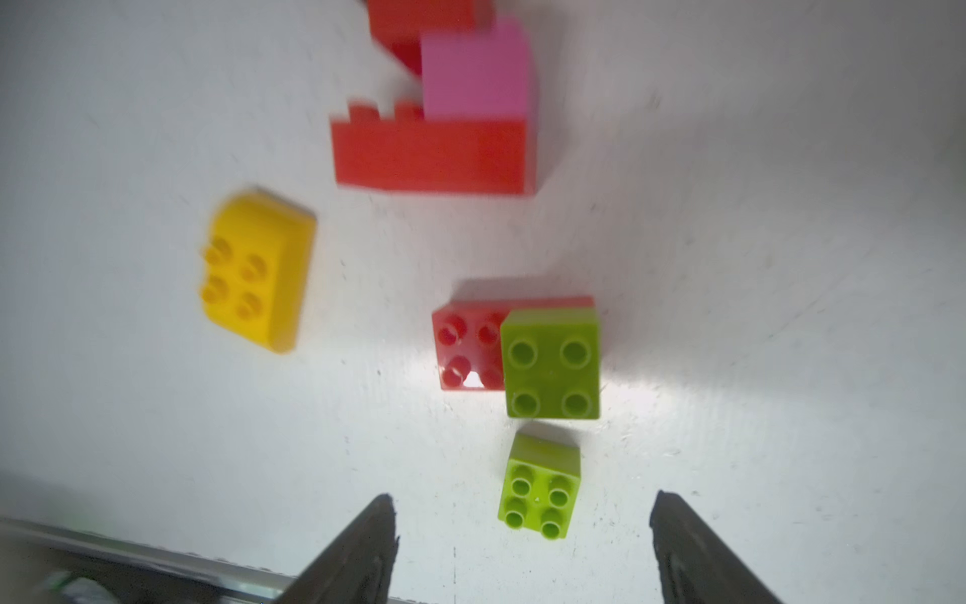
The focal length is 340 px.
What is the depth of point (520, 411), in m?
0.11
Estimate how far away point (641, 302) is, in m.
0.13
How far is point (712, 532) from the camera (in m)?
0.07
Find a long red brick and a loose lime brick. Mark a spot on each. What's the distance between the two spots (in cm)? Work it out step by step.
Long red brick: pixel (471, 344), depth: about 13.0 cm
Loose lime brick: pixel (541, 488), depth: about 14.4 cm
Offset across the image: about 6.5 cm
Depth offset = 14.4 - 13.0 = 1.4 cm
Straight-line distance = sqrt(offset across the image^2 + depth offset^2) = sqrt(6.5^2 + 1.4^2) = 6.6 cm
